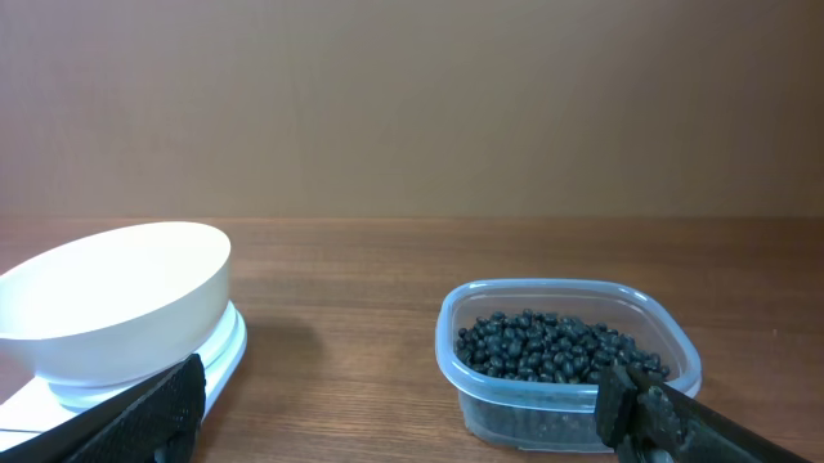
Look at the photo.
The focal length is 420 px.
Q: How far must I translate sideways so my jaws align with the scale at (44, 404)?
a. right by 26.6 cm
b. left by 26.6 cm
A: b
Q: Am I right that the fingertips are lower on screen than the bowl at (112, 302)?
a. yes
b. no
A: a
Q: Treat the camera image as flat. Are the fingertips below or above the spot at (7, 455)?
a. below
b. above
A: b
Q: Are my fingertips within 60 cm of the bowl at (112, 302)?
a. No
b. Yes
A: b
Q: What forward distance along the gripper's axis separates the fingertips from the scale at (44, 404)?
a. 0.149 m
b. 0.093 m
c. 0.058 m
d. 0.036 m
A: a
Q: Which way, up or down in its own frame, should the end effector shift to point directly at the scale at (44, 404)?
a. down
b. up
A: a
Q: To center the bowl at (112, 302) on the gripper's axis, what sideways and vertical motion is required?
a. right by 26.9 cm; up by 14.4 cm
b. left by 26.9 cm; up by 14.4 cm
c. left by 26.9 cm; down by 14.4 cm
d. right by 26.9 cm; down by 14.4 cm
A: c
